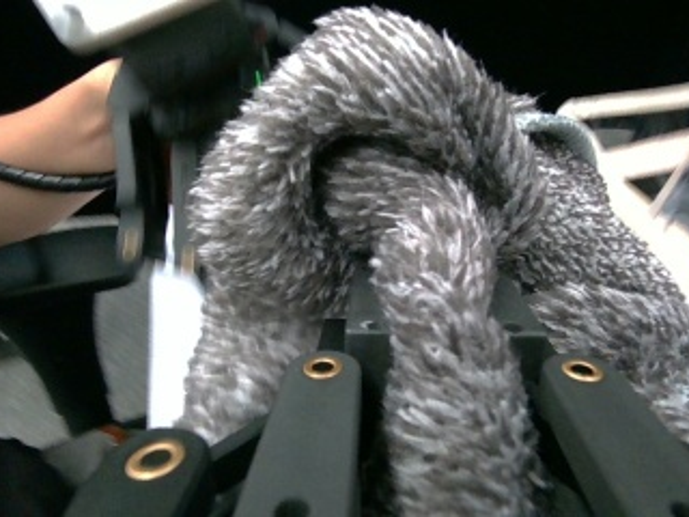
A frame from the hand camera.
1. Pick the farther one: the spot at pixel 132,100 or the spot at pixel 265,481.
A. the spot at pixel 265,481 B. the spot at pixel 132,100
B
2. Which object lies further away from the lens, the spot at pixel 369,132 or the spot at pixel 442,477?
A. the spot at pixel 442,477 B. the spot at pixel 369,132
B
3. depth from camera for the spot at pixel 436,76
A. 8.4 centimetres B. 20.4 centimetres C. 13.1 centimetres D. 31.8 centimetres
A
4. Could you check if the spot at pixel 392,95 is closer to the camera than 5 centimetres?
A. No B. Yes
A
5. Depth estimate for the spot at pixel 425,399, please.
A. 7.1 centimetres B. 11.5 centimetres
A
6. How far do you reckon the spot at pixel 369,132 is from the spot at pixel 436,76, in centimetres?
1.6 centimetres
7. How far from the spot at pixel 132,100 is the spot at pixel 265,481?
A. 17.0 centimetres B. 3.9 centimetres C. 35.4 centimetres D. 8.2 centimetres
A
